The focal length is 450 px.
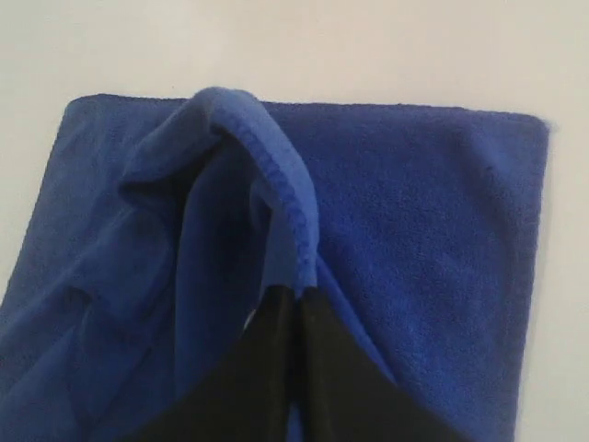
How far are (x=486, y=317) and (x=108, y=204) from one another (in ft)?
0.69

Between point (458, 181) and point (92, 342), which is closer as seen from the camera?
point (458, 181)

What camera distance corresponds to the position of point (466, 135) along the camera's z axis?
196 mm

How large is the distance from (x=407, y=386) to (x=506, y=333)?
0.04 meters

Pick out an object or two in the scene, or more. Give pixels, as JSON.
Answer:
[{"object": "stitched ridge", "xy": [286, 193]}]

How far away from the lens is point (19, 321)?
0.26m

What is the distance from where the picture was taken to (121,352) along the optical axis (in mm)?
224

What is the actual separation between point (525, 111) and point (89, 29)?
28.8 cm

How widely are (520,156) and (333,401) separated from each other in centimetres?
15.4

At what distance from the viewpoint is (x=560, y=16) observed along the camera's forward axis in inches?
7.78

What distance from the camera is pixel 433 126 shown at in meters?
0.20

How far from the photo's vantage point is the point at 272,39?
256 mm

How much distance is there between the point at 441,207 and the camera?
19.1 centimetres

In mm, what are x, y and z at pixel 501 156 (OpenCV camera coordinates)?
(86, -19, 188)

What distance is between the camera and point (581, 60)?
0.19 meters

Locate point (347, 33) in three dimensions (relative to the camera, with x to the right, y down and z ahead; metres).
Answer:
(0.028, -0.088, 0.238)

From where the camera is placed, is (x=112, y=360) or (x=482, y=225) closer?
(x=482, y=225)

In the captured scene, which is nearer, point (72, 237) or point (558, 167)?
point (558, 167)
